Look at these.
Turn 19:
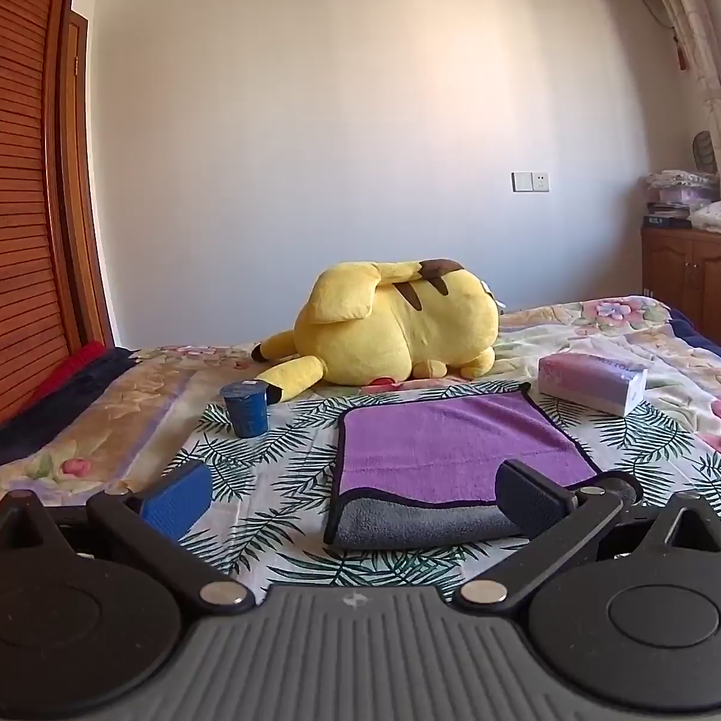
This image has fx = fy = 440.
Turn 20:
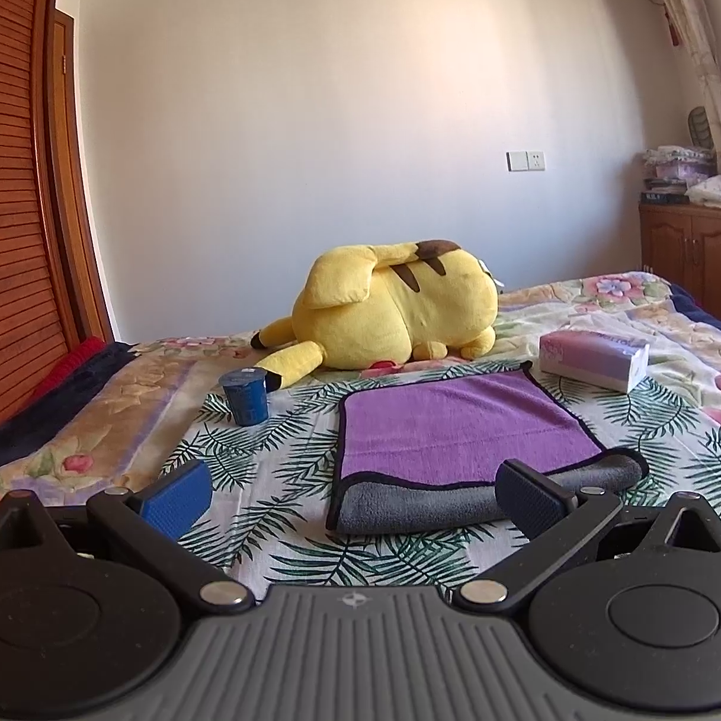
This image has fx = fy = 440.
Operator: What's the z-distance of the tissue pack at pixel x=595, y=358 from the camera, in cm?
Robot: 55.3
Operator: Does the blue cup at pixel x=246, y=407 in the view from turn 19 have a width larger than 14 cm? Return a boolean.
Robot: False
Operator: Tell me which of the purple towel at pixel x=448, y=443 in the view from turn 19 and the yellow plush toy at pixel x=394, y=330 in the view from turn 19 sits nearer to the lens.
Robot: purple towel
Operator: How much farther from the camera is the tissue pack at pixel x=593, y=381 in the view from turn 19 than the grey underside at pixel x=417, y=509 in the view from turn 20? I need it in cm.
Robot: 20.8
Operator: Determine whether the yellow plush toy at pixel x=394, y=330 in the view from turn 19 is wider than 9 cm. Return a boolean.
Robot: True
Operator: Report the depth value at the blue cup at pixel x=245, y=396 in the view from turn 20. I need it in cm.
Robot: 57.6
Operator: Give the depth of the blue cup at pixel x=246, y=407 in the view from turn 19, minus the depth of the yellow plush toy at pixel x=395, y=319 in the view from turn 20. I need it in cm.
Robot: -19.8
